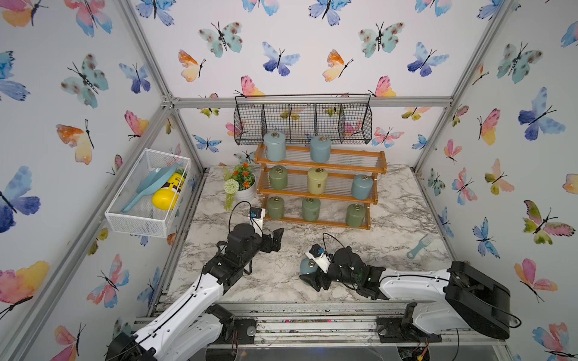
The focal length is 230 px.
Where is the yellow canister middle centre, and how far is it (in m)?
(317, 176), 0.881 m
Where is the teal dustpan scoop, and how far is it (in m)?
(155, 180), 0.691 m
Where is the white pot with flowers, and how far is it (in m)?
(241, 187), 1.011 m
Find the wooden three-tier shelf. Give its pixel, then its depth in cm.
(339, 191), 96.9 cm
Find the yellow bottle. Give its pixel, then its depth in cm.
(166, 198), 70.8 cm
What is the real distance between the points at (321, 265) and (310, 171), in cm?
36.2
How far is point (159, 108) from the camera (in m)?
0.91
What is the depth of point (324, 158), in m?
0.85
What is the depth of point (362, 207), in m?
0.97
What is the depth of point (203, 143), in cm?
114.0
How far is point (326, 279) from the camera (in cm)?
72.9
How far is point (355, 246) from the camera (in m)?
0.95
